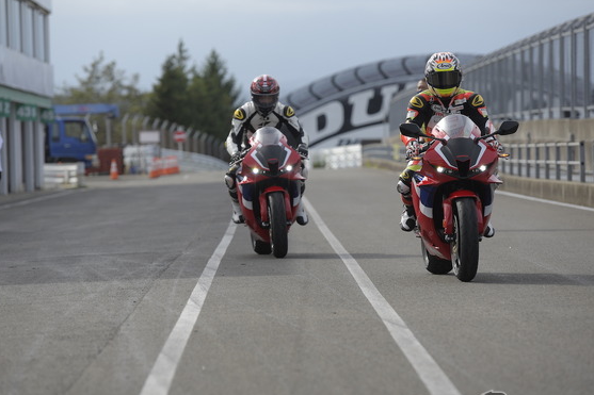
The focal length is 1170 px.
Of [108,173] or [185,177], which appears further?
[108,173]

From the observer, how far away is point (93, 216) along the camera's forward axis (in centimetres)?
2132

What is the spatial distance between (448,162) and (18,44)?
3289 centimetres

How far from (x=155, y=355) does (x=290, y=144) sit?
6557mm

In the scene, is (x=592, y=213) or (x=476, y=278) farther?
(x=592, y=213)

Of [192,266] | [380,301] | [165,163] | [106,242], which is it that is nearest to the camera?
[380,301]

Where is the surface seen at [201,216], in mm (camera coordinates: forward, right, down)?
(19884, -1627, 325)

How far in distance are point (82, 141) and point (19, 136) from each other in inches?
757

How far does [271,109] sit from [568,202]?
9819mm

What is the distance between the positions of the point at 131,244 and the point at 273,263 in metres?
3.39

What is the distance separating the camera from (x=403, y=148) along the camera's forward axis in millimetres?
43410

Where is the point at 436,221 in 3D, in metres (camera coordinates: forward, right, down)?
(9.77, 1.16, 0.20)

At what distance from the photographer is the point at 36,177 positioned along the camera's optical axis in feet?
135

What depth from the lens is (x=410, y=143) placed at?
33.7 feet

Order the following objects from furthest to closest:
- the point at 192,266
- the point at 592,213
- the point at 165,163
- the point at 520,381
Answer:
the point at 165,163 > the point at 592,213 > the point at 192,266 > the point at 520,381

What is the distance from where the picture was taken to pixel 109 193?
33.1 metres

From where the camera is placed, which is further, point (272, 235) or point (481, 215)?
point (272, 235)

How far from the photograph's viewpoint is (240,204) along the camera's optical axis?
1239 cm

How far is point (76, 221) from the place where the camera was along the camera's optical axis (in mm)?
19821

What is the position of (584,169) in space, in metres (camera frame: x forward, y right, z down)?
(20.23, 4.94, -0.48)

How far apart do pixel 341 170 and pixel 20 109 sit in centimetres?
1690

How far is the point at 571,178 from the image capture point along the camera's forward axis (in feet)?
69.9

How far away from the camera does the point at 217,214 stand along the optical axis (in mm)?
20434
